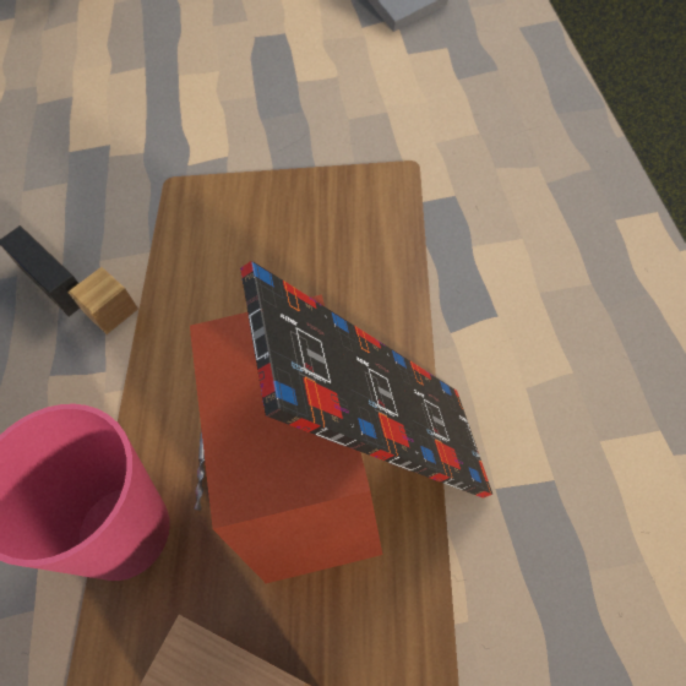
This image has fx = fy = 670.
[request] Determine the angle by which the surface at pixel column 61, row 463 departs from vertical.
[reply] 8 deg.
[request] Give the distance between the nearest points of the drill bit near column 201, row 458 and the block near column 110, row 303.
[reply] 113 mm.
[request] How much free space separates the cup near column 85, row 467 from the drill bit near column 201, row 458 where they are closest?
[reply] 16 mm.
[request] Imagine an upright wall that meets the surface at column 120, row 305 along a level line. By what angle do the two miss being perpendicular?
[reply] 90 deg.
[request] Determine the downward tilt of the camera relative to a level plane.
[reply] 59 deg.
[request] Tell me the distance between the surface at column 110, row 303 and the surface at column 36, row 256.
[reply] 76 mm.
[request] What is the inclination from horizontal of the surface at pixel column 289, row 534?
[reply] 90 deg.
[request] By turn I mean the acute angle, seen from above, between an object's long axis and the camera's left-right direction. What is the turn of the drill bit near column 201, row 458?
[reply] 88 deg.
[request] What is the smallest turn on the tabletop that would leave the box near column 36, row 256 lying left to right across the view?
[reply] 44 deg.
